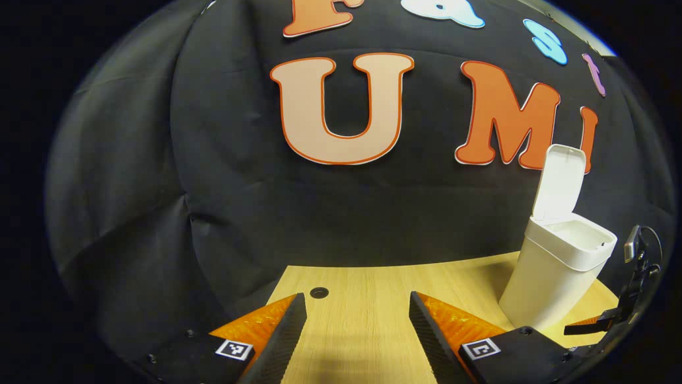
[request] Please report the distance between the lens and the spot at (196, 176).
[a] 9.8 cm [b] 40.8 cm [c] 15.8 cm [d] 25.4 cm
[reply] [b]
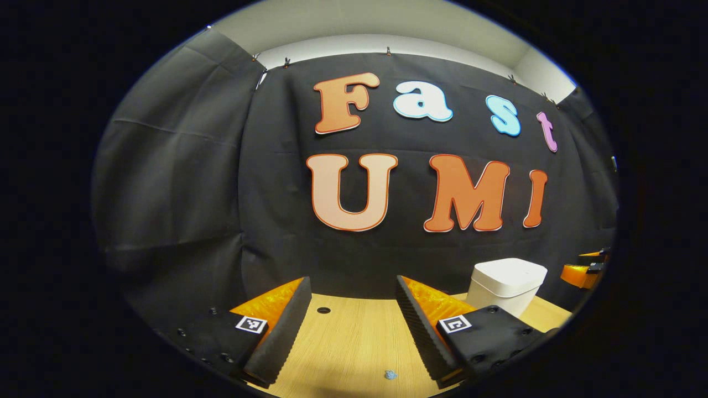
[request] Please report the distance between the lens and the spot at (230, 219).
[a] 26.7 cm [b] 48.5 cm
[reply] [b]
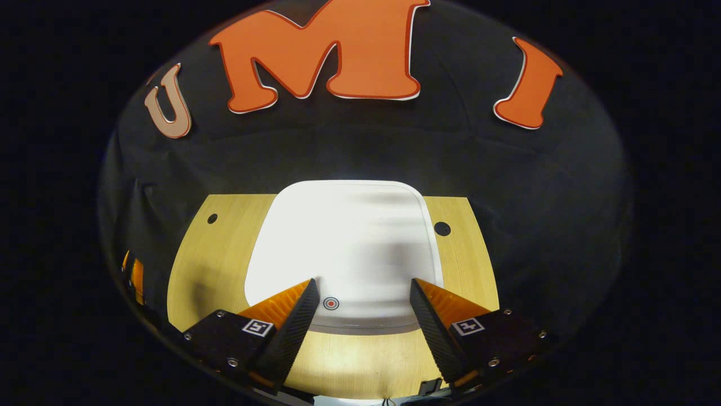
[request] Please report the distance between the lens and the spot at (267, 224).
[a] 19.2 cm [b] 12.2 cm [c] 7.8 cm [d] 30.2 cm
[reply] [a]
